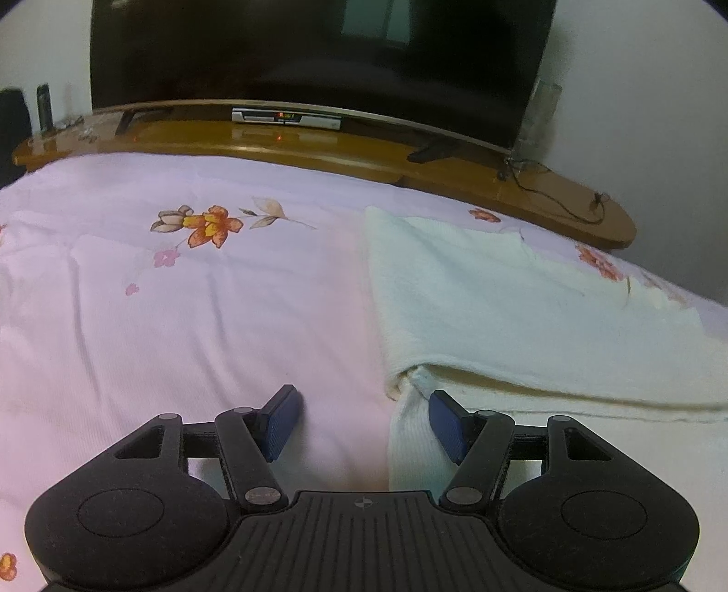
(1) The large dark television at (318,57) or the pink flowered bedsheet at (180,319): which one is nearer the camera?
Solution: the pink flowered bedsheet
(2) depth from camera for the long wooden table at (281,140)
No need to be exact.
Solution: about 27 inches
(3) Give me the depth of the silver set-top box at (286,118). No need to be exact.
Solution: about 29 inches
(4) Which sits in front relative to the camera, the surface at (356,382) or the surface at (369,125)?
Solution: the surface at (356,382)
